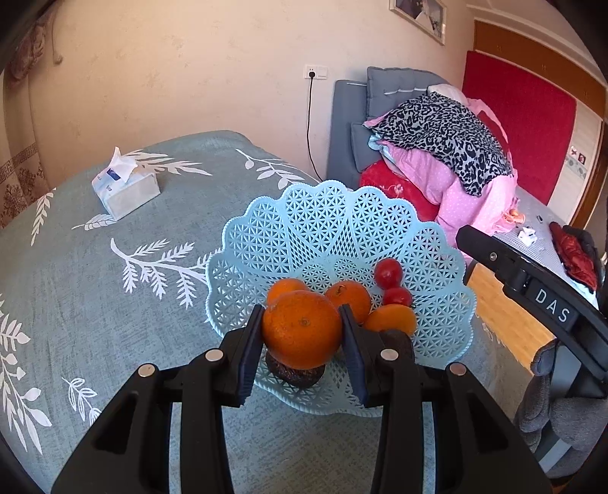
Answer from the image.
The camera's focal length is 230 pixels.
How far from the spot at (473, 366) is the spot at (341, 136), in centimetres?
151.2 cm
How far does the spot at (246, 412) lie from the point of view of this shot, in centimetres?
13.5 cm
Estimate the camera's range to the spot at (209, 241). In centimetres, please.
25.7 cm
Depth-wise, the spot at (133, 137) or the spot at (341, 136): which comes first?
The spot at (133, 137)
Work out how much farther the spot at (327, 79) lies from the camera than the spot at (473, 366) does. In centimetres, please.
102.4 cm
